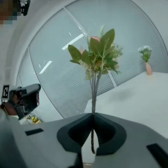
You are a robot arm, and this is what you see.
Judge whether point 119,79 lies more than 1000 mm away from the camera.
no
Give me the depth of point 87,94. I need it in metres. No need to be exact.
0.66 m
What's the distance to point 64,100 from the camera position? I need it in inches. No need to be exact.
30 in
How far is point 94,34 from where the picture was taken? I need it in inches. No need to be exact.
20 in
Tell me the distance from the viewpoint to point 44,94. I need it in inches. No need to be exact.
31 in
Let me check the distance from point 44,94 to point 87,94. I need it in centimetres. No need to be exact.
67 cm
